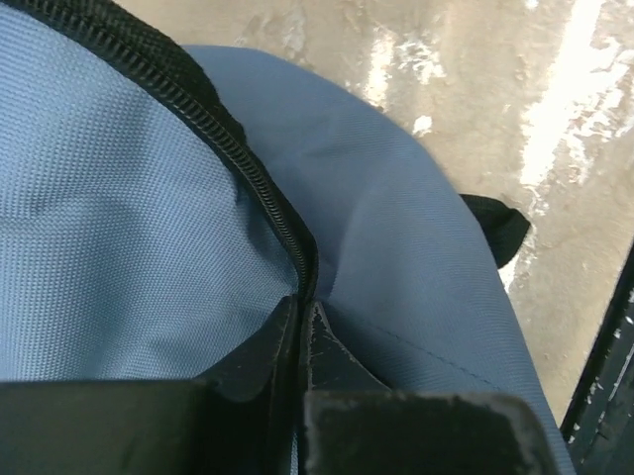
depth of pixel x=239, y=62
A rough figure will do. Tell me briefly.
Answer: Estimated at 0.18 m.
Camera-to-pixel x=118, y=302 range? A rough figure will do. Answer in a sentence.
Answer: That's 0.13 m.
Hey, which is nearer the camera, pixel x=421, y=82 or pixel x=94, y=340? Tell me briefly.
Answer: Closer: pixel x=94, y=340
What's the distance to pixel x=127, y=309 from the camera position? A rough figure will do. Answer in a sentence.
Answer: I'd estimate 0.14 m.
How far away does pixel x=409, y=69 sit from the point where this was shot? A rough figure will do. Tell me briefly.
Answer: Close to 0.19 m.
